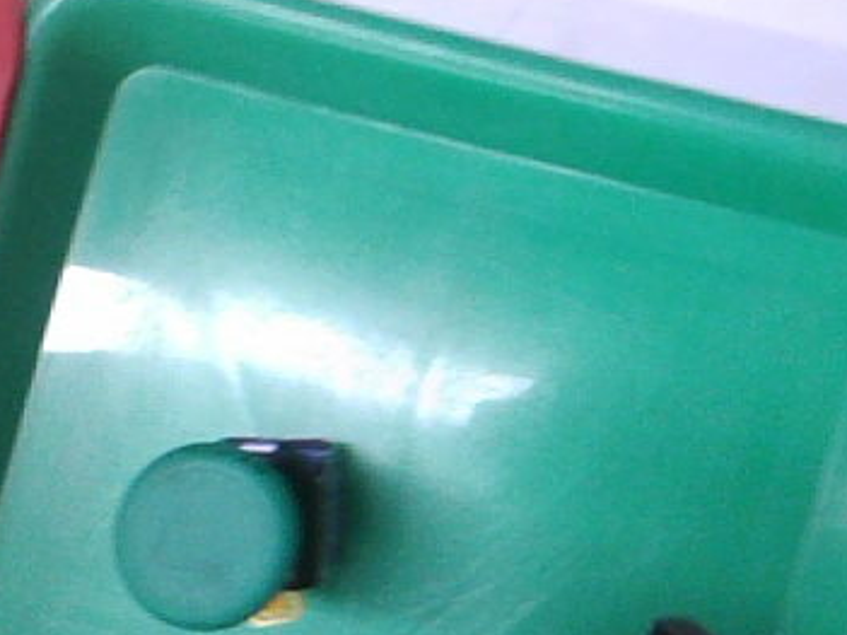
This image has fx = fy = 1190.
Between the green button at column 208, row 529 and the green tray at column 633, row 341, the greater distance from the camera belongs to the green tray.
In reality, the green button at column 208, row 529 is 36 millimeters wide.
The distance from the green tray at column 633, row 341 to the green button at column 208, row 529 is 128 millimeters.
